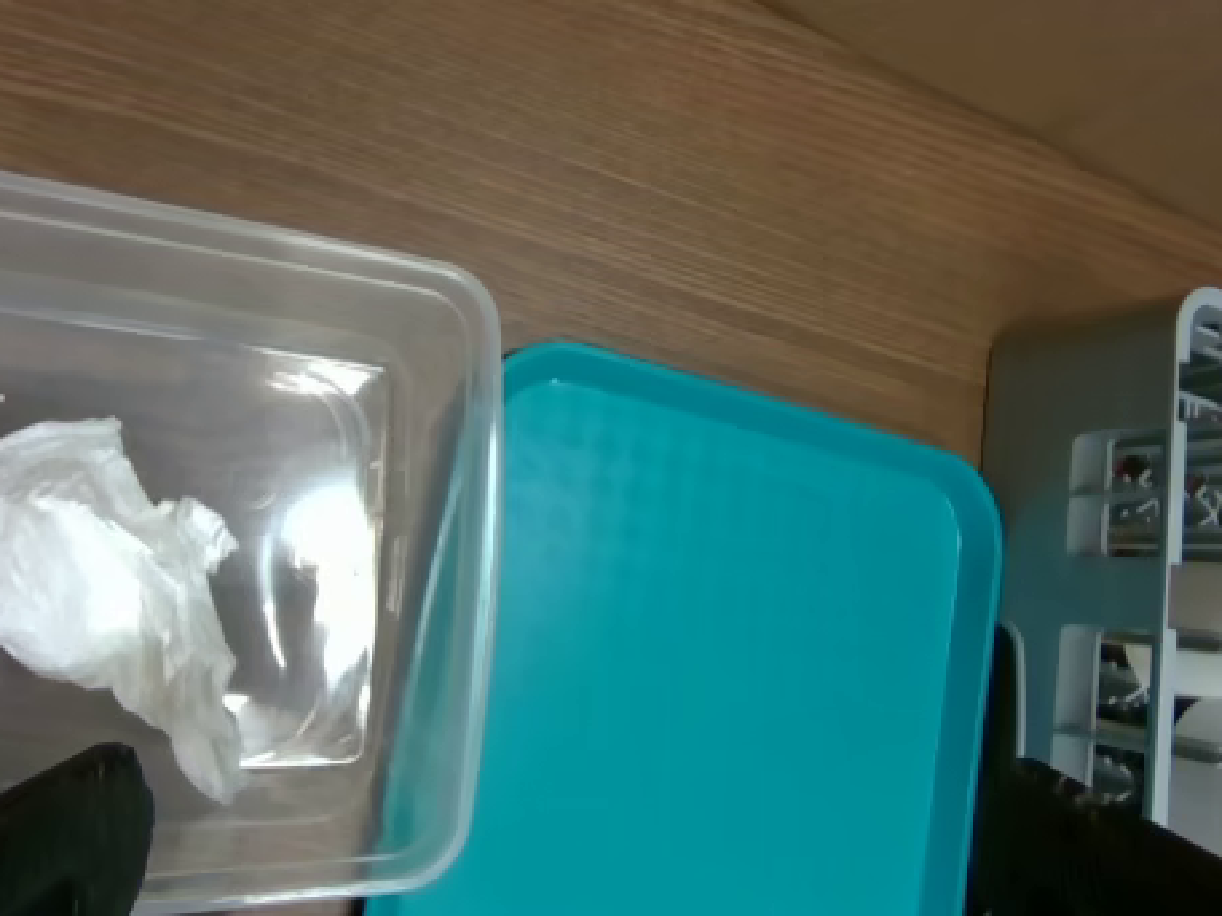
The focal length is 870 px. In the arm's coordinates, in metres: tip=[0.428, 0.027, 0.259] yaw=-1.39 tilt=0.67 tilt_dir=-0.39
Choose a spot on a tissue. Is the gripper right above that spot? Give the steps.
Tissue: pixel (62, 563)
Going straight down, the gripper lands at: (296, 627)
Offset right in the picture ≈ -0.075 m
Offset up in the picture ≈ 0.024 m
Picture right, in the arm's axes = (cos(yaw), sin(yaw)) = (cos(-1.39), sin(-1.39)) = (0.180, -0.984)
Picture up, in the arm's axes = (-sin(yaw), cos(yaw)) = (0.984, 0.180)
Move = offset right · picture right + offset up · picture up = -0.075 · (0.180, -0.984) + 0.024 · (0.984, 0.180) = (0.010, 0.078) m
Goal = tip + move = (0.428, 0.027) + (0.010, 0.078) = (0.438, 0.105) m
Distance to move = √(0.010² + 0.078²) = 0.079 m
Lined up (within 0.02 m)? 0.079 ≥ 0.02, so no
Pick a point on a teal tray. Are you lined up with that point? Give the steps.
Teal tray: pixel (754, 550)
Going straight down, the gripper lands at: (296, 627)
Offset right in the picture ≈ 0.210 m
Offset up in the picture ≈ 0.035 m
Picture right, in the arm's axes = (cos(yaw), sin(yaw)) = (cos(-1.39), sin(-1.39)) = (0.180, -0.984)
Picture up, in the arm's axes = (-sin(yaw), cos(yaw)) = (0.984, 0.180)
Move = offset right · picture right + offset up · picture up = 0.210 · (0.180, -0.984) + 0.035 · (0.984, 0.180) = (0.072, -0.200) m
Goal = tip + move = (0.428, 0.027) + (0.072, -0.200) = (0.500, -0.173) m
Distance to move = √(0.072² + (-0.200)²) = 0.213 m
Lined up (within 0.02 m)? 0.213 ≥ 0.02, so no
